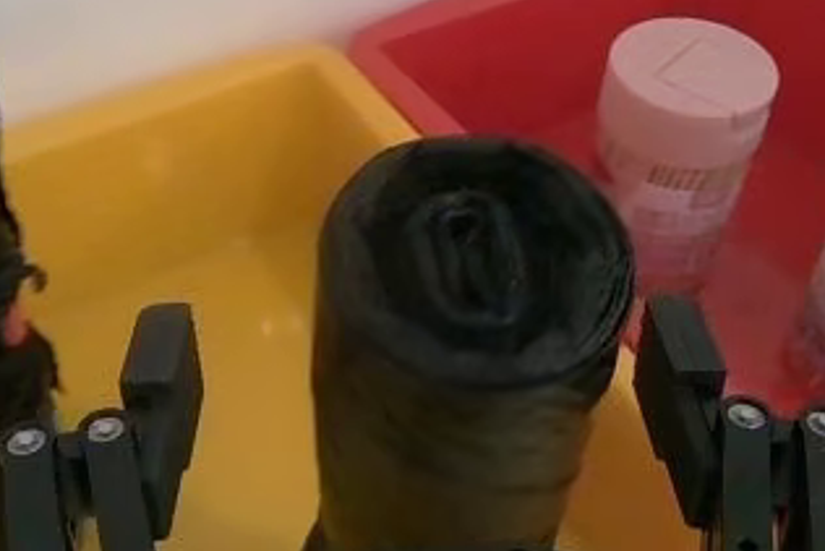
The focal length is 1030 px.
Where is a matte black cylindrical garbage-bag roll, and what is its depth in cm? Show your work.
Position in the image: (471, 270)
Endpoints: (313, 346), (613, 363)
Apparent size = √((613 − 313)² + (363 − 346)²) = 300 px
True size ≈ 4.0 cm
Distance = focal length × true size / apparent size = 1030 × 4.0 / 300 = 13.7 cm
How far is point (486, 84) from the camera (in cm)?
37.7
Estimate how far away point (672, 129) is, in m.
0.302
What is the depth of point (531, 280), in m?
0.136
